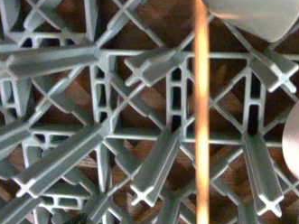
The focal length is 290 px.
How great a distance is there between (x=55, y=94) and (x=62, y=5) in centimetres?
5.6

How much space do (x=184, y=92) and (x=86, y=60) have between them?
0.202 ft

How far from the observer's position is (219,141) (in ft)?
0.616

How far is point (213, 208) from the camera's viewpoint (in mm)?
211

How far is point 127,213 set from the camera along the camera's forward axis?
22.9 centimetres

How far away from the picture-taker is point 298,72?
172 mm

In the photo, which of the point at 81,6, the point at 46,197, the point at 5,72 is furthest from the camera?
the point at 46,197

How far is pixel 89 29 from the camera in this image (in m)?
0.191

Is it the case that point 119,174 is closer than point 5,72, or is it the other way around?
point 5,72

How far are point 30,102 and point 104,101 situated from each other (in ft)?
0.180

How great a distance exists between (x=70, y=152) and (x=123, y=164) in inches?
1.84

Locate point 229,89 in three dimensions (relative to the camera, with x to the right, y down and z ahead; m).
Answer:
(0.052, -0.014, 0.184)

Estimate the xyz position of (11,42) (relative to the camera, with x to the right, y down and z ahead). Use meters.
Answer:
(-0.086, -0.044, 0.202)

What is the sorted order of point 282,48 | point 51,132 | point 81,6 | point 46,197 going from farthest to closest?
point 46,197
point 51,132
point 81,6
point 282,48

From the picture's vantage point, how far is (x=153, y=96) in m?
0.199

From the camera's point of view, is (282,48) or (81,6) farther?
(81,6)

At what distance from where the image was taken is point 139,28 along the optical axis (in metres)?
0.190

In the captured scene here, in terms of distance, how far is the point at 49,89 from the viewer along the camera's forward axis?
0.674ft

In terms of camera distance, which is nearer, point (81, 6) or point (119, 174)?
point (81, 6)

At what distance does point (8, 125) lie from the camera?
8.25 inches

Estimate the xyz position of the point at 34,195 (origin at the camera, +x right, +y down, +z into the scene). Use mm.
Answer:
(-50, 37, 137)

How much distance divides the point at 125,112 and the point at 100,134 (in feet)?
0.073

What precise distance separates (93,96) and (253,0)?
0.138 meters
